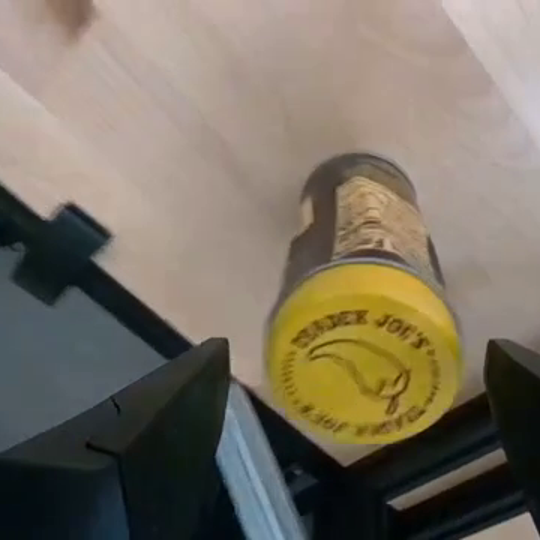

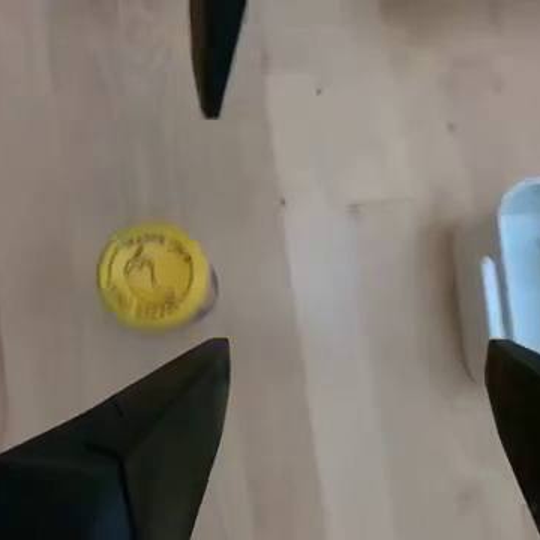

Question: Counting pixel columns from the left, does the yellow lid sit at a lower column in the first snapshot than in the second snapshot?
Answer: no

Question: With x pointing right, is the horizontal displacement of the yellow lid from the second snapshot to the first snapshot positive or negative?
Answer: positive

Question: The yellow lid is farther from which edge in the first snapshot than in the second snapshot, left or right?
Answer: left

